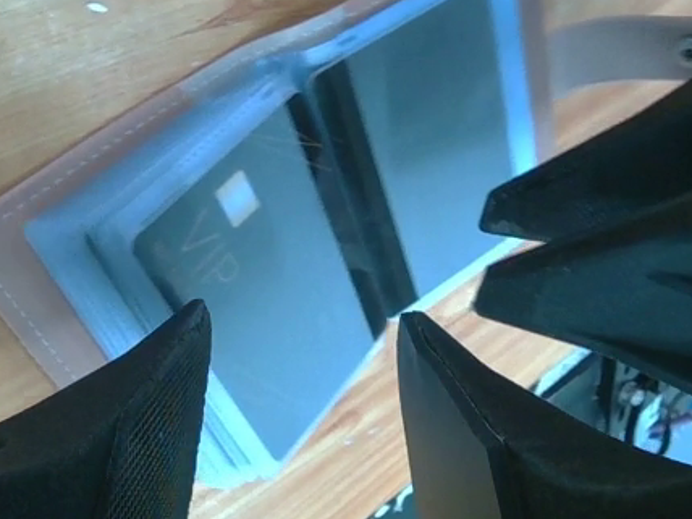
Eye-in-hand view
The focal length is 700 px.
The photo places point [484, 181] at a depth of 8.3 inches.
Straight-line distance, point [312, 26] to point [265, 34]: 0.5 inches.
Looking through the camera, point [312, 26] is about 6.6 inches away.
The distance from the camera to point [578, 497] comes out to 2.0 inches.
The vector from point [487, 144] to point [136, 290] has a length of 4.5 inches.
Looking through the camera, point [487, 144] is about 8.1 inches away.
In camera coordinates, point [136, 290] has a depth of 5.5 inches.
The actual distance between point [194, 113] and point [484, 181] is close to 3.8 inches.
